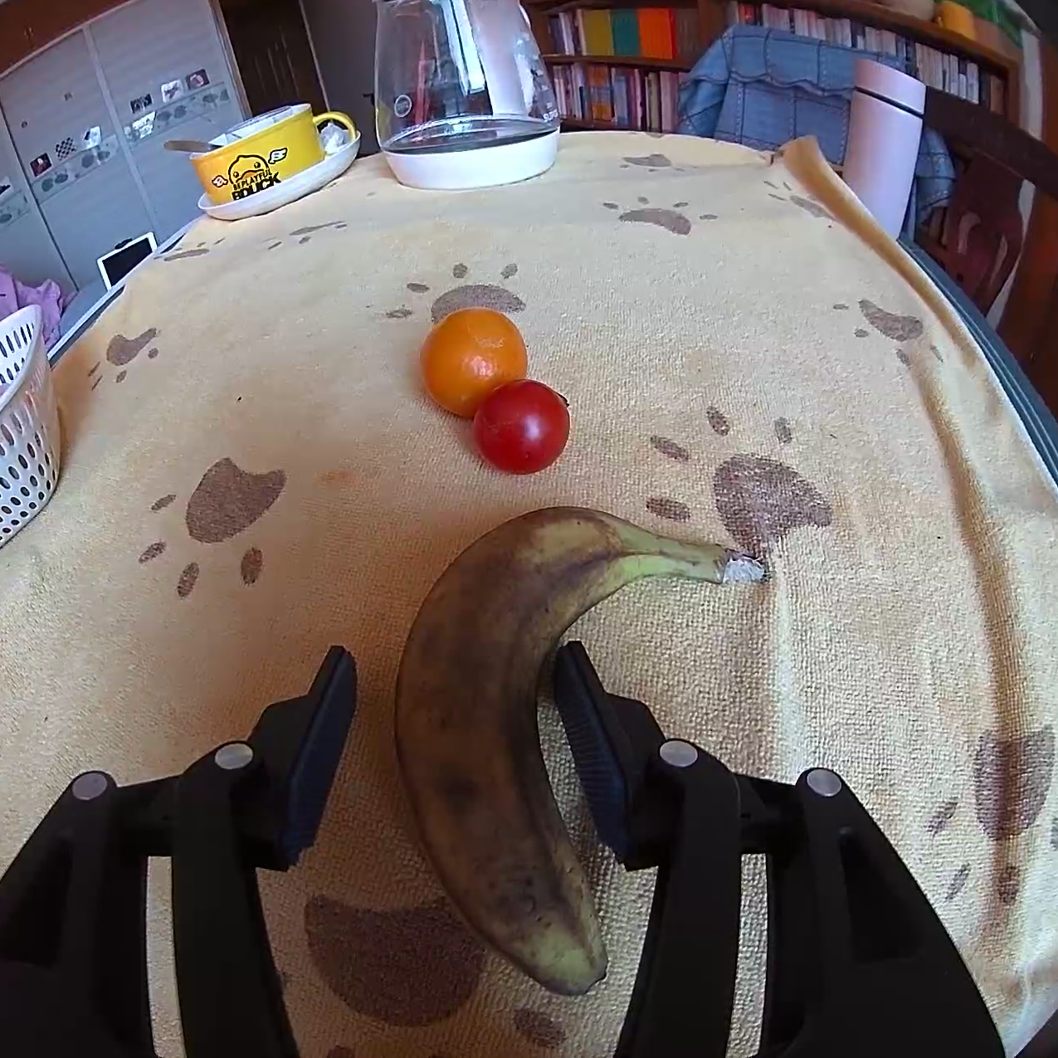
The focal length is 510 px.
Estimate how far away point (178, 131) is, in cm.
218.5
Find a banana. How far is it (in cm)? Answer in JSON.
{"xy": [499, 610], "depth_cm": 10.9}
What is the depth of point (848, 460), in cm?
14.4
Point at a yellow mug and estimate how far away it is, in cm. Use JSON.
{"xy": [273, 145], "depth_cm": 35.1}
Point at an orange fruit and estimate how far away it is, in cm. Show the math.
Pixel: (475, 348)
Edges: (427, 390), (514, 324)
Size in the image = √((514 − 427)² + (390 − 324)²) = 109 px
Physical size ≈ 3.7 cm
Depth = focal length × physical size ÷ size in the image = 510 × 3.7 ÷ 109 = 17.3 cm
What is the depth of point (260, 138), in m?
0.338
